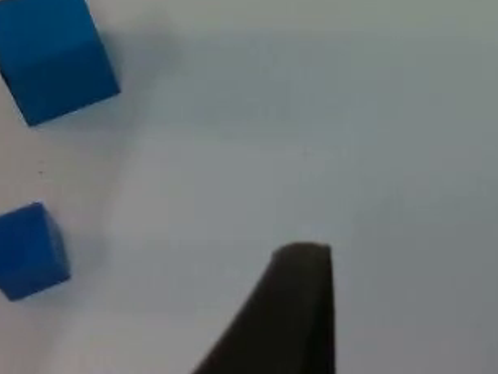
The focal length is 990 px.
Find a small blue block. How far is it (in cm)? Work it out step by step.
Pixel: (26, 260)
Edges: (9, 213), (38, 291)
Span in pixels = sqrt((38 - 9)**2 + (291 - 213)**2) = 83 px
Actual span ~ 3.8 cm
Depth = focal length * actual span / span in pixels = 990 * 3.8 / 83 = 45.3 cm
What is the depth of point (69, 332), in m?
0.449
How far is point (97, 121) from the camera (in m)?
0.521
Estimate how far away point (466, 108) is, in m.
0.516
